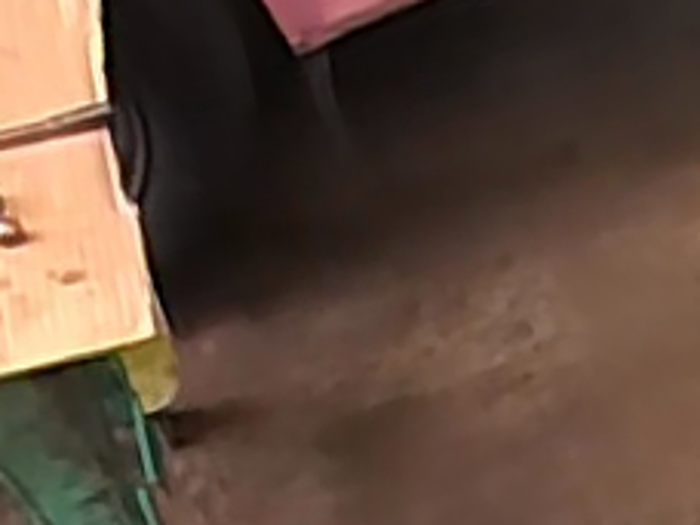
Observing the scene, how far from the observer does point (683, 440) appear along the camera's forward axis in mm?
1525

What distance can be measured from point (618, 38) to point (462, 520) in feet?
1.835

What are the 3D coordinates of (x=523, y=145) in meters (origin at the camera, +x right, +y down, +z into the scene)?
(0.164, -0.110, 1.698)

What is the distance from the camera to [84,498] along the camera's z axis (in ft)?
3.819

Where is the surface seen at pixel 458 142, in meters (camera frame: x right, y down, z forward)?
(0.103, -0.112, 1.695)

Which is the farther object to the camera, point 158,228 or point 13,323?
point 158,228

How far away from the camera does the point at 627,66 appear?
1781 millimetres

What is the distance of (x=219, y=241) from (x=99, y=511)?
1.520 feet

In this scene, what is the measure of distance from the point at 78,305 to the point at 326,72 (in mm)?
659

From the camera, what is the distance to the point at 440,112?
1714mm

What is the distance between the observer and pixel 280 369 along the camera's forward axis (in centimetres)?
159.5

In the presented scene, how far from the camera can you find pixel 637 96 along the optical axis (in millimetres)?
1760

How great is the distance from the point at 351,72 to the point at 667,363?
42.0cm

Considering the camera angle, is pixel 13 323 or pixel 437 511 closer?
pixel 13 323

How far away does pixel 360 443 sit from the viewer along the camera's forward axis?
5.097ft

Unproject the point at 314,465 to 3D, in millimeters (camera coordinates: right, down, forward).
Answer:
(-30, 173, 1543)

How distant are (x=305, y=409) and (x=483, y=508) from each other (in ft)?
0.600

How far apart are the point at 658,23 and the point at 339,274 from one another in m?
0.453

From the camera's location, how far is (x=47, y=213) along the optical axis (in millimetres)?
1121

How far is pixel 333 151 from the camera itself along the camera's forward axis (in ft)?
5.273
